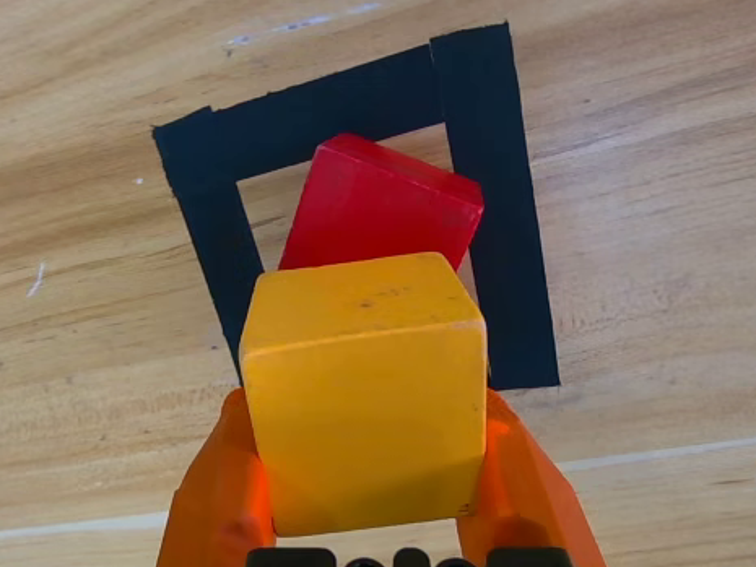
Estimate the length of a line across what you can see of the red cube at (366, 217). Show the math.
Actual size ≈ 4.0 cm
Opposite edges: (302, 197), (468, 249)
Apparent size = √((468 − 302)² + (249 − 197)²) = 174 px
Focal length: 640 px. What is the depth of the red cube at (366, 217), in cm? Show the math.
Depth = focal length × actual size / apparent size = 640 × 4.0 / 174 = 14.7 cm
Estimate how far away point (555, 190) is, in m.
0.173
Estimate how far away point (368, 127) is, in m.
0.175
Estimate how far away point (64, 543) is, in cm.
26.1
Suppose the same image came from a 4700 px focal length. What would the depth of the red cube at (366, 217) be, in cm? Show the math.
Depth = focal length × actual size / apparent size = 4700 × 4.0 / 174 = 108.0 cm
